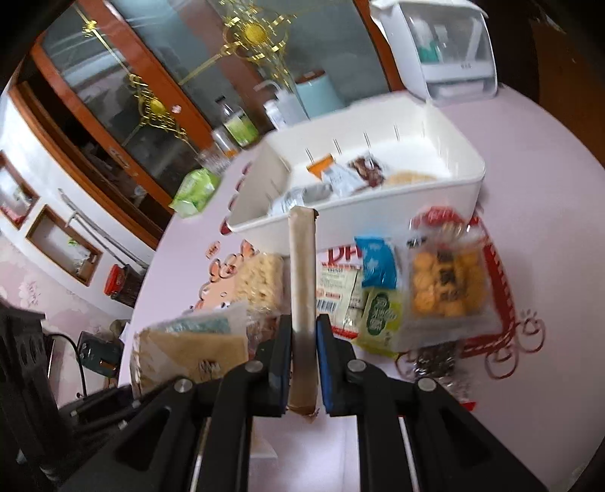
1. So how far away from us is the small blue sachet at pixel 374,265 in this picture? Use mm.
around 224 millimeters
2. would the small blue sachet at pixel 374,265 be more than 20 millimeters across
yep
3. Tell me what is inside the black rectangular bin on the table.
The rectangular bin on the table is white, not black, and it has a few small packets inside.
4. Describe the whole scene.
A black gripper holds a long, narrow tan packet above a pale table. Assorted packaged items lie on the table in front of a white bin with a few more packets inside. Bottles and other containers stand farther back, near a wooden-framed glass cabinet with gold decorations.
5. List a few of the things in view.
Gripper, table, plastic bin, snack packets, bottles, cabinet
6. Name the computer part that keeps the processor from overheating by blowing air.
The cooling fan
